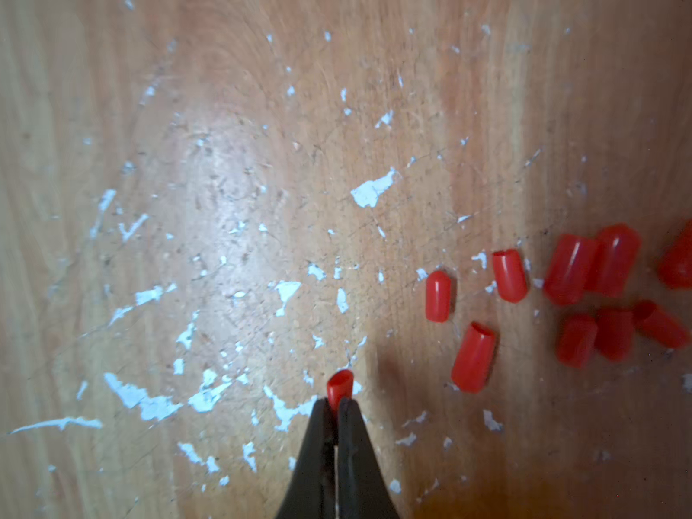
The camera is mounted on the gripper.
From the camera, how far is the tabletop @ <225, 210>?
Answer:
0.123 m
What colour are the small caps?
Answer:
red
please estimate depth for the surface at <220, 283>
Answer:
0.128 m
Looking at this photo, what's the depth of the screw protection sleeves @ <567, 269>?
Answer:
0.106 m
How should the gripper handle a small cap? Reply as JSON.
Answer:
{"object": "small cap", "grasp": "pinch across its sides", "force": "gentle", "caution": "avoid crushing the hollow end"}
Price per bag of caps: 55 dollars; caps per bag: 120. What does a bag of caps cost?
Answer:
55 dollars
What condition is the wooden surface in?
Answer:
scratched and chipped
